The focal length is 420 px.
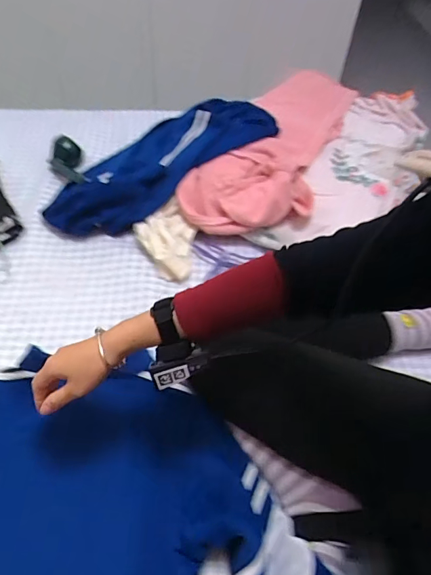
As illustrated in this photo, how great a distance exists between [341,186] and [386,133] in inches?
12.65

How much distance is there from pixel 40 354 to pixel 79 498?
0.704 ft

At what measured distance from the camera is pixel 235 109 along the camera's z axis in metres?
1.015

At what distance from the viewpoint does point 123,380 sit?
65.3cm

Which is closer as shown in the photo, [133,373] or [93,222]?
[133,373]

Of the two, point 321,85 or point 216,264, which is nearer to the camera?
point 216,264

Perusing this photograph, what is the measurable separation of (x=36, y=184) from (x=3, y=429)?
0.580m

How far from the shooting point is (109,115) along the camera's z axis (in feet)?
3.978

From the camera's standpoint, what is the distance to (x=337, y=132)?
1090 millimetres

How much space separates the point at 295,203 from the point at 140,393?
46.4 centimetres

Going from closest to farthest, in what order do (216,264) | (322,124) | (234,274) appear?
(234,274)
(216,264)
(322,124)

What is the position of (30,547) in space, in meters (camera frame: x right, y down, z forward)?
(-0.225, 0.316, 0.517)

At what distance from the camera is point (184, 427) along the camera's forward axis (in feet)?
2.008

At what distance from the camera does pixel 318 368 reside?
2.074 feet

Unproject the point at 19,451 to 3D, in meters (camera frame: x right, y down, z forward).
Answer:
(-0.264, 0.221, 0.572)

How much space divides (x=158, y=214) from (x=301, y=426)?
0.500 m

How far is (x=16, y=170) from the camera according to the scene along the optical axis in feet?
3.186

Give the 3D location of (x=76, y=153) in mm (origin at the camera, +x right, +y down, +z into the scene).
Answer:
(-328, -315, 1000)

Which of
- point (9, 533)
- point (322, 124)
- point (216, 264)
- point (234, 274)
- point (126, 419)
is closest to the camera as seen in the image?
point (234, 274)

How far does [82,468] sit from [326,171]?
760 millimetres

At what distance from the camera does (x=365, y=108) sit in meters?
1.188

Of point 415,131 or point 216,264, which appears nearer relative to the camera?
point 216,264

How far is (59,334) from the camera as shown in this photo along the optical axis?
2.385ft
